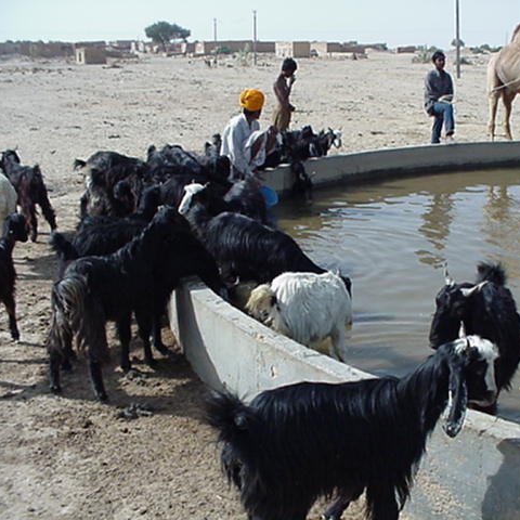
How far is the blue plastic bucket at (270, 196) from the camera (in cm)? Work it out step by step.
Edge pixels: (263, 185), (271, 207)
True size ≈ 28.4 cm
Size in the image = √((271 - 263)² + (207 - 185)²) = 23 px
Focal length ≈ 760 px
Depth = focal length · true size / size in the image = 760 · 28.4 / 23 = 938.4 cm
